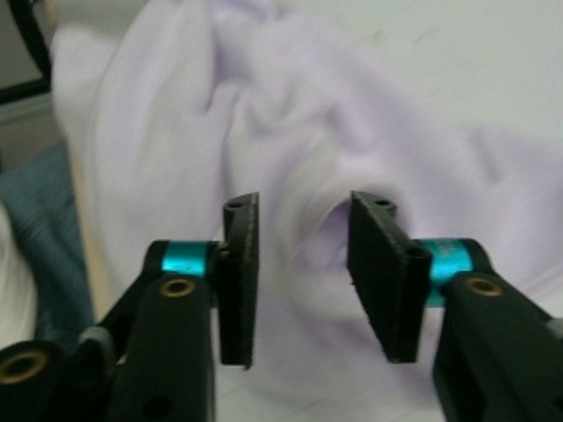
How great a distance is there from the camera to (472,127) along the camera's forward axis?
0.836 feet

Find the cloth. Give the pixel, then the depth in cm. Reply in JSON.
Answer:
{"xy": [263, 123], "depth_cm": 22.1}

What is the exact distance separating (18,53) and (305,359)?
1.604 meters

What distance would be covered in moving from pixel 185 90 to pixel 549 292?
227 mm

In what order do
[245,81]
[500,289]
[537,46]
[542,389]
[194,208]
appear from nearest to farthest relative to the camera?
1. [542,389]
2. [500,289]
3. [194,208]
4. [245,81]
5. [537,46]

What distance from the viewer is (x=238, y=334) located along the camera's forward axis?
0.084m

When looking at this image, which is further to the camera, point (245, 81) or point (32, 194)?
point (32, 194)

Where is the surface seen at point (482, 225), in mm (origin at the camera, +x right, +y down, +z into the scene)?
(106, 8, 206)

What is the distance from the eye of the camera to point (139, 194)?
20.8 cm

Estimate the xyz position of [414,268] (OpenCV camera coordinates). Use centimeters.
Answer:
(2.7, 1.2, 8.0)

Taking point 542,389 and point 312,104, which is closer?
point 542,389

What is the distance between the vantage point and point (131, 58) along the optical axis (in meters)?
0.234

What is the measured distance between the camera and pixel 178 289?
0.074 metres

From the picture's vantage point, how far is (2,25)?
55.66 inches

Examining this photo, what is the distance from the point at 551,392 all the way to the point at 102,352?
6.7 cm

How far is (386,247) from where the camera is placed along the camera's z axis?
90mm

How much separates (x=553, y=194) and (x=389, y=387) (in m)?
0.146

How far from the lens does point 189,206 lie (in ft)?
0.672
